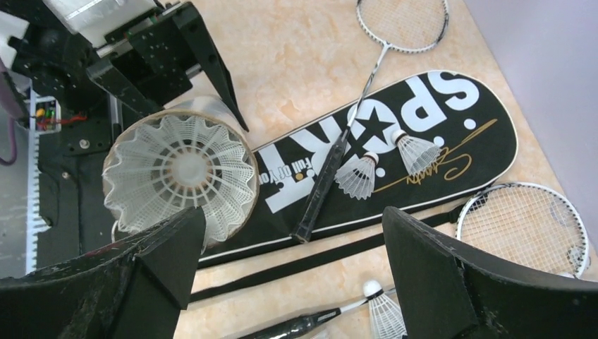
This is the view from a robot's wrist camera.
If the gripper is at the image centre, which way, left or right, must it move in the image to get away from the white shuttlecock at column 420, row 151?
Left.

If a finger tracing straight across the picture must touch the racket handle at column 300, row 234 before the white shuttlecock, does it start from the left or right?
Left.

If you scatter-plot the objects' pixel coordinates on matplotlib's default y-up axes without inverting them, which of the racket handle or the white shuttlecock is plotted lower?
The white shuttlecock.

